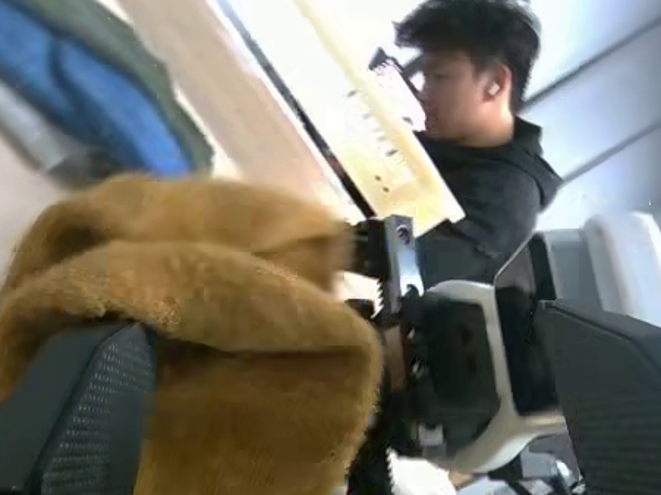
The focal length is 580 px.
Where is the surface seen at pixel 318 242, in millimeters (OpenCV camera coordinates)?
(-3, -1, 148)

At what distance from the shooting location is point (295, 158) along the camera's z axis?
0.602m

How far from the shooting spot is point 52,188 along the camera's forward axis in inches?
8.14

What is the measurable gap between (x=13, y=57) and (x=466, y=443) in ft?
0.689

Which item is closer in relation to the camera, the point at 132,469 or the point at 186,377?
the point at 132,469

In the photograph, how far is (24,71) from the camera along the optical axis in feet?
0.687

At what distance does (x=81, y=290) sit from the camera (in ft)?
0.297

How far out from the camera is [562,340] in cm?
9.5

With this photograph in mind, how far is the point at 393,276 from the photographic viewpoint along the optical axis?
0.191 metres

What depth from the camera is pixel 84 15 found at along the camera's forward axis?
264 mm

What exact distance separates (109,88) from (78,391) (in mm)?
195

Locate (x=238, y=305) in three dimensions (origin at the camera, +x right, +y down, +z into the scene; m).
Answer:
(-0.016, 0.010, 0.102)

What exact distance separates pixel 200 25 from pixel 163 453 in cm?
54.4

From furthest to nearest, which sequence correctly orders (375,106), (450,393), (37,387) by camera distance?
(375,106)
(450,393)
(37,387)

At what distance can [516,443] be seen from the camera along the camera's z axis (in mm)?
178

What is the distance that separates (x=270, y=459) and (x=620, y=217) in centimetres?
9.8

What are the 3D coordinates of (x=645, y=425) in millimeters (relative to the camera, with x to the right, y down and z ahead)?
(38, 22, 71)

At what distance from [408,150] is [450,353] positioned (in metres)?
0.247

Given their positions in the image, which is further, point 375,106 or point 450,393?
point 375,106

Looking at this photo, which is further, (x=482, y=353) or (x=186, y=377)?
(x=482, y=353)

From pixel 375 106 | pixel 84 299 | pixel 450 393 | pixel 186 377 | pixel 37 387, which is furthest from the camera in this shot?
pixel 375 106

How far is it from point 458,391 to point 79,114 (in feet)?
0.539

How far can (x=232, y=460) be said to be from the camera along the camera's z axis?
4.50 inches
